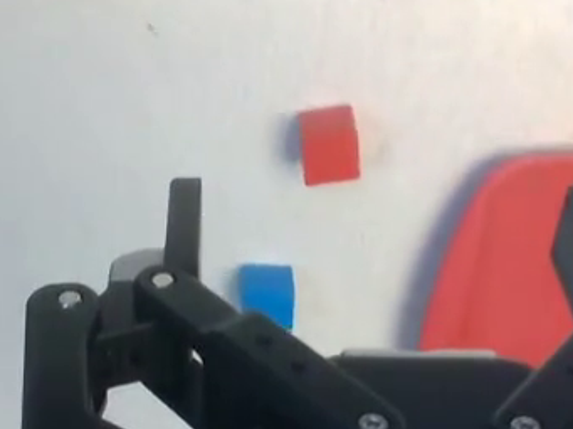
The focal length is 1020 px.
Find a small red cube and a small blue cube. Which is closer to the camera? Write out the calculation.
Small red cube: pixel (328, 143), depth ≈ 51.6 cm
Small blue cube: pixel (268, 290), depth ≈ 58.0 cm
Depths: 51.6 < 58.0
Closer to the camera: small red cube
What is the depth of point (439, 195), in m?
0.569
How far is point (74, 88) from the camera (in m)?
0.525
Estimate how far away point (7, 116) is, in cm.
53.5
